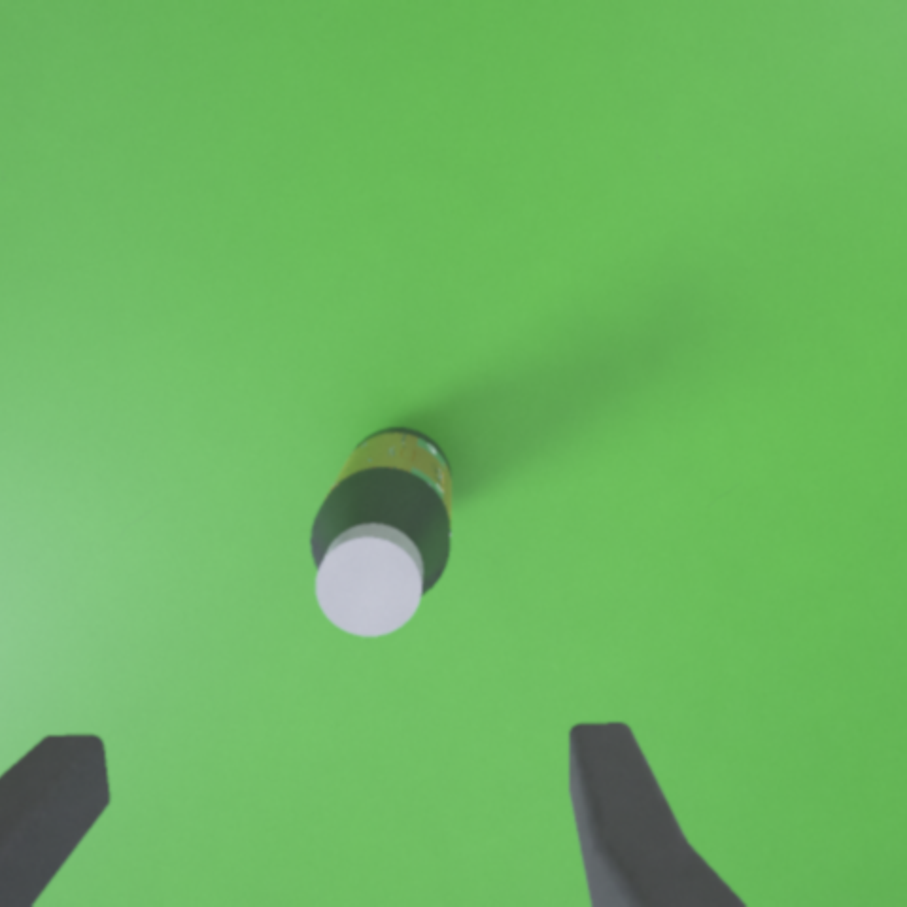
Can you confirm the surface at (76, 639) lies to the right of the end effector?
=> nope
Suppose you drive the end effector forward by 0.2 meters. Would you still come up short of the bottle?
=> nope
whats the distance to the surface at (399, 210) from the gripper fingers
(Unit: meters) Digits only.
=> 0.255
If the end effector travels 0.1 meters straight along where it's pointed, does it stop short of the surface at (76, 639)?
=> yep
